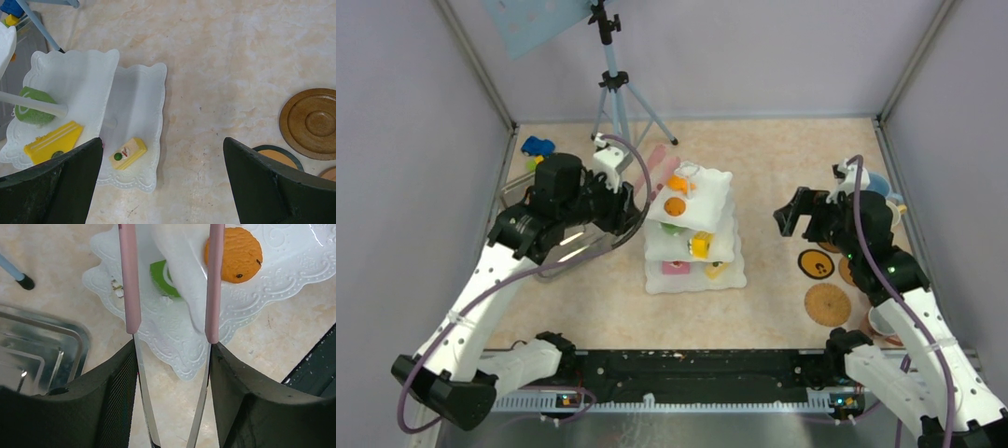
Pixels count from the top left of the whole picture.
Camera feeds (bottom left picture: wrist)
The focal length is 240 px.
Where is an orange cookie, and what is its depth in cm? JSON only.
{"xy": [237, 254], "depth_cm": 17.0}
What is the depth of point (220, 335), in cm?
28.2
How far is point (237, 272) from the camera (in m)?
0.170
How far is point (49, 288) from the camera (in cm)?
39.6
